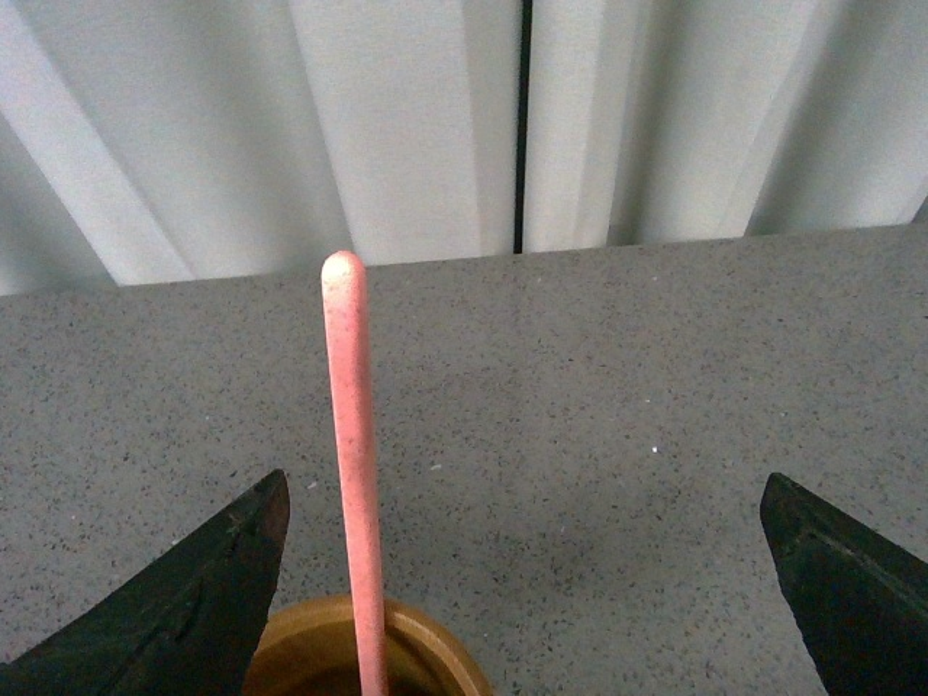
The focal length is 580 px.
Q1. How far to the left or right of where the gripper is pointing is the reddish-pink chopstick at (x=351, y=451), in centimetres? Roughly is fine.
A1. 3 centimetres to the left

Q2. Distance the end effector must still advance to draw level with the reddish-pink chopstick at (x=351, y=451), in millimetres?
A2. Approximately 11 millimetres

